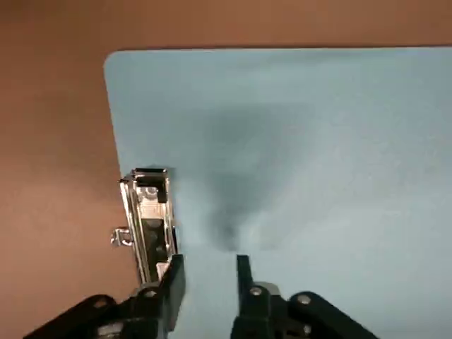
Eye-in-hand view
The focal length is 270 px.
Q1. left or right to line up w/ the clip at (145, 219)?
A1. left

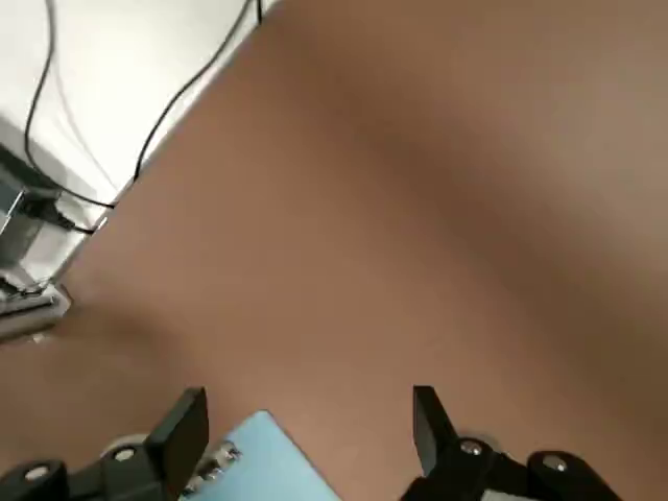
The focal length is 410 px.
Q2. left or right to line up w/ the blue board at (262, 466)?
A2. left

